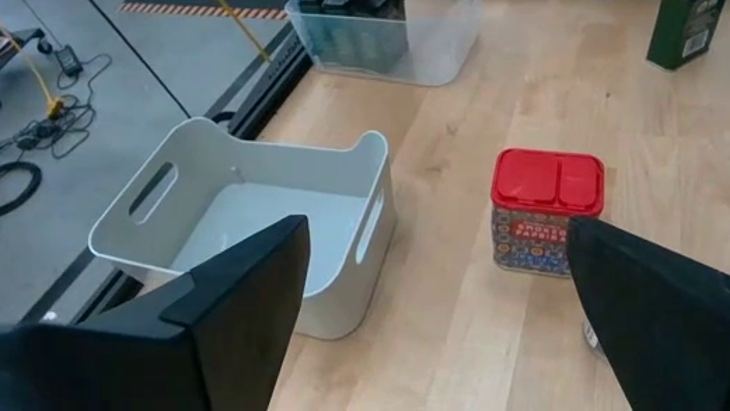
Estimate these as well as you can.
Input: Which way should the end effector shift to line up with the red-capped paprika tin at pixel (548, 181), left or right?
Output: Right.
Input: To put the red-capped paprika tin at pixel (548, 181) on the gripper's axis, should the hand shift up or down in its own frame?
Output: Down.
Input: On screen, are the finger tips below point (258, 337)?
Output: No.
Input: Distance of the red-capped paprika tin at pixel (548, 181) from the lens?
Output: Roughly 0.277 m.
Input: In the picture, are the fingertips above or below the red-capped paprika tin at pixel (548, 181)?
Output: Below.
